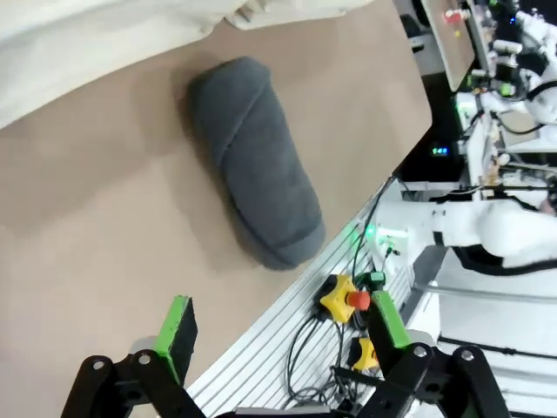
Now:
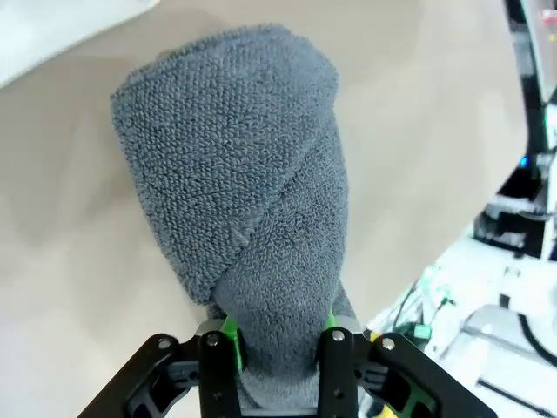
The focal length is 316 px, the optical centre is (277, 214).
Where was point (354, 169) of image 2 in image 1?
[311, 128]
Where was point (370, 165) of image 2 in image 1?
[319, 127]
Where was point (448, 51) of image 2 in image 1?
[359, 56]
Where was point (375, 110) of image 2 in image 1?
[317, 94]
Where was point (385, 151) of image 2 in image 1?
[326, 119]
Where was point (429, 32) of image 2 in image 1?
[345, 44]
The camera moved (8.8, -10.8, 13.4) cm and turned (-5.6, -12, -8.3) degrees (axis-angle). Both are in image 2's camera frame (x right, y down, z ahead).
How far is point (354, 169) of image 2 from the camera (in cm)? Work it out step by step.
Match in image 1: (311, 128)
Lens distortion: small
Corrected for the turn = (311, 128) rotated by (5.6, 12, 8.3) degrees = (398, 100)
Parallax in y = 100 - 169 = -69 px
Pixels from centre = 100 - 214 = -114 px
Depth = (focal length · move down - pixels from centre · move ahead) / parallax = (316 · (-10.8) - (-114) · 13.4) / (-69) = (-3412.8 - (-1527.6)) / (-69) = -1885.2 / (-69) = 27.3 cm
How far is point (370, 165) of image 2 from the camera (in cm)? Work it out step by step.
Match in image 1: (319, 127)
Lens distortion: small
Corrected for the turn = (319, 127) rotated by (5.6, 12, 8.3) degrees = (408, 99)
Parallax in y = 99 - 165 = -66 px
Pixels from centre = 99 - 214 = -115 px
Depth = (focal length · move down - pixels from centre · move ahead) / parallax = (316 · (-10.8) - (-115) · 13.4) / (-66) = (-3412.8 - (-1541)) / (-66) = -1871.8 / (-66) = 28.4 cm
